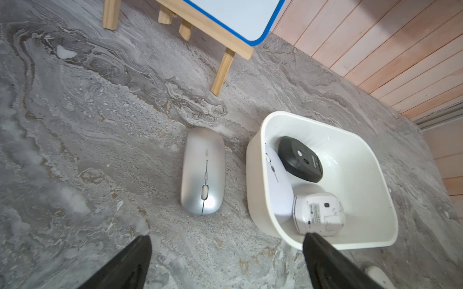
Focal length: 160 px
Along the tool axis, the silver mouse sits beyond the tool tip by 10.2 centimetres.
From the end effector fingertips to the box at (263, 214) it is 9.7 centimetres.
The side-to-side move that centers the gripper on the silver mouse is 3.0 centimetres to the left.
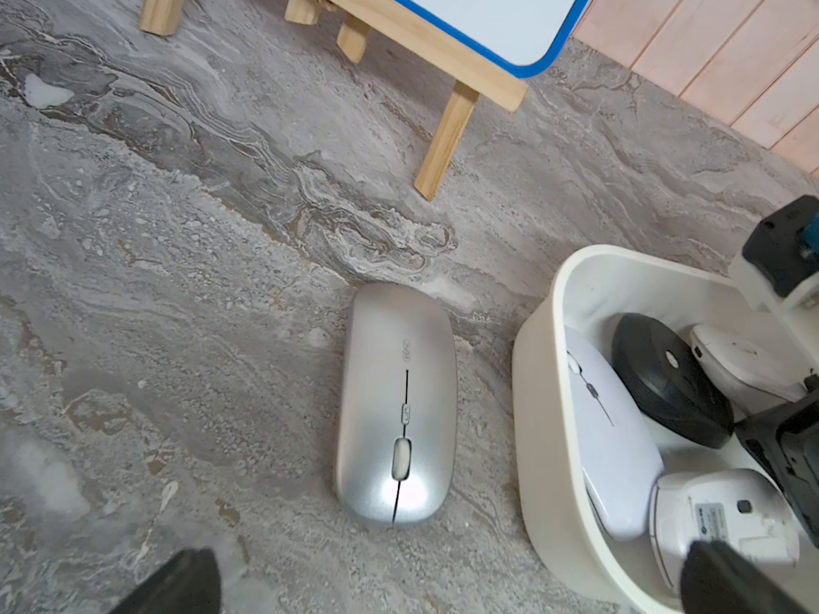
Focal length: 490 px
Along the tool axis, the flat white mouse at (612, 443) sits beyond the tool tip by 12.9 centimetres.
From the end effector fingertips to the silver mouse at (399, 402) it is 12.8 centimetres.
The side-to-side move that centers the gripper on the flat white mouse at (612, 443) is 8.3 centimetres to the right.
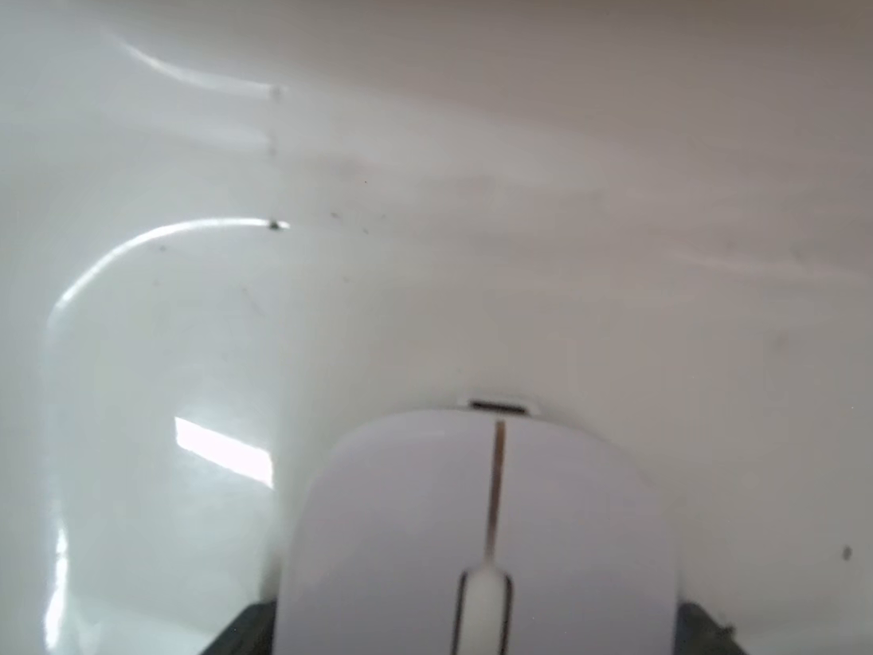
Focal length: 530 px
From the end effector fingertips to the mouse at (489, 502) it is 3.4 centimetres.
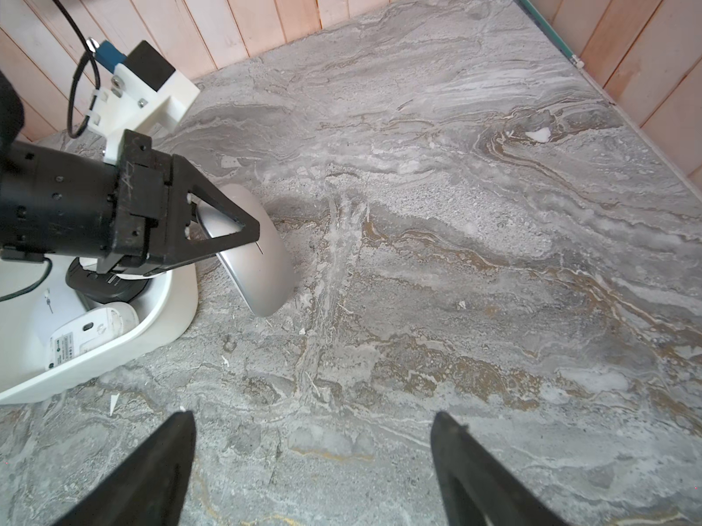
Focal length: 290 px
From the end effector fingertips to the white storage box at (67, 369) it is 27.5 centimetres.
